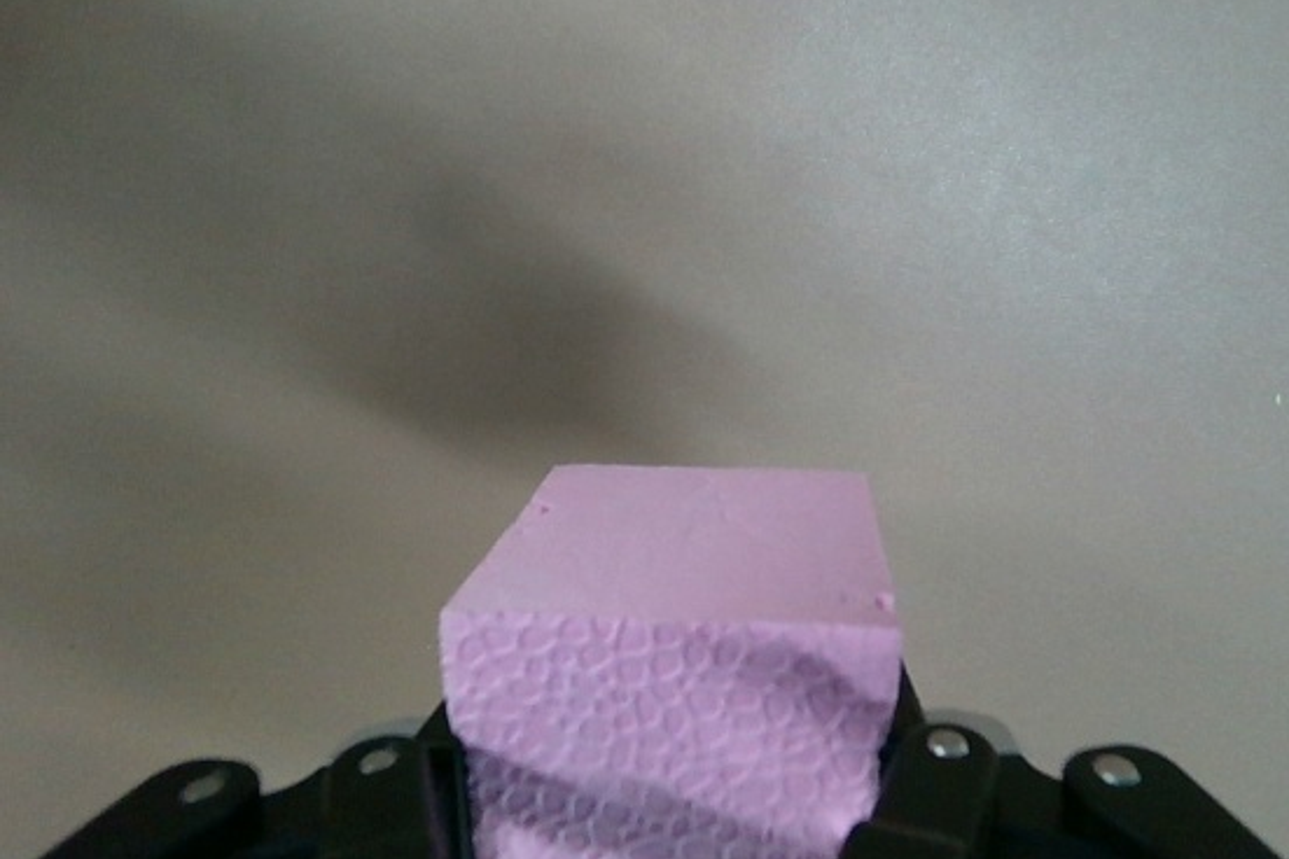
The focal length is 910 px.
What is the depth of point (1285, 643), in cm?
33.4
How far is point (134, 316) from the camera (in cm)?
31.0
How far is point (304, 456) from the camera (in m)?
0.321
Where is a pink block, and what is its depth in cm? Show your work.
Pixel: (671, 650)
Opposite edges: (444, 674), (897, 674)
Apparent size = 897 - 444 = 453 px
Actual size ≈ 5.9 cm
Depth = focal length · actual size / apparent size = 910 · 5.9 / 453 = 11.9 cm
